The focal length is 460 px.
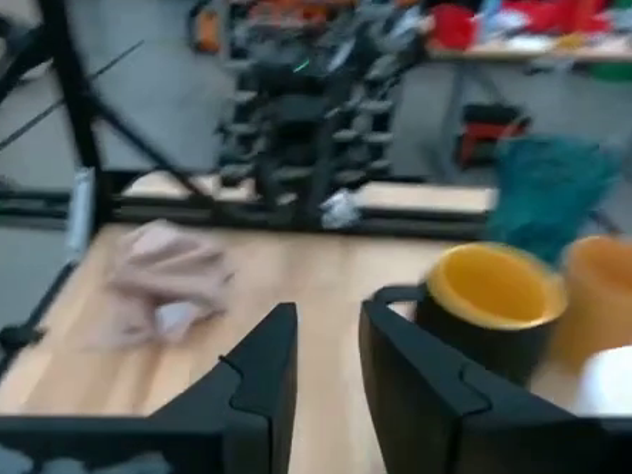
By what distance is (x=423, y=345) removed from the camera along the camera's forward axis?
0.081m

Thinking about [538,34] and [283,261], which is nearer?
[283,261]

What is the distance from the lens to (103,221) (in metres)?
0.780

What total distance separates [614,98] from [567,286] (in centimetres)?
425.6

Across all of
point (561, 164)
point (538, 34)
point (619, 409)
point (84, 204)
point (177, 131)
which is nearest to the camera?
point (619, 409)

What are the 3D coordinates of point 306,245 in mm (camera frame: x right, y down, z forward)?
(-18, 14, 772)

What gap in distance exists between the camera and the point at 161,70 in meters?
3.952

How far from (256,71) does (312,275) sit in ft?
1.031

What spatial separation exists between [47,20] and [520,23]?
2294mm

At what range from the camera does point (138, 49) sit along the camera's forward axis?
173.48 inches

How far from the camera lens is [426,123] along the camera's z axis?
3354 millimetres

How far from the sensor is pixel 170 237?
620mm

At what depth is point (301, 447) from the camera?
1.608 ft

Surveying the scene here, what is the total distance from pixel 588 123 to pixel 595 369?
146.48 inches

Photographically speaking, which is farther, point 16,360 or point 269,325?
point 16,360

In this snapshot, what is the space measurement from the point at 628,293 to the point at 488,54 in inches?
80.27

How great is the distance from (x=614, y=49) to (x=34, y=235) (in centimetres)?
288.5

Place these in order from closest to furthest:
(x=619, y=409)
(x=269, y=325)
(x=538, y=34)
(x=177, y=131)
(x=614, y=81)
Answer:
1. (x=269, y=325)
2. (x=619, y=409)
3. (x=538, y=34)
4. (x=177, y=131)
5. (x=614, y=81)

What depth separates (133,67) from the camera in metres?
3.987

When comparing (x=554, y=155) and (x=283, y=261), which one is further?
(x=283, y=261)

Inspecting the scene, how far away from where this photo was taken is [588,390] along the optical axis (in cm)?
29.9

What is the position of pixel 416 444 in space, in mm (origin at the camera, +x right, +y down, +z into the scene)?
(15, 32, 72)

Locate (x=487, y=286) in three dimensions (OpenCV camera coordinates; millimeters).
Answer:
(127, 37, 353)
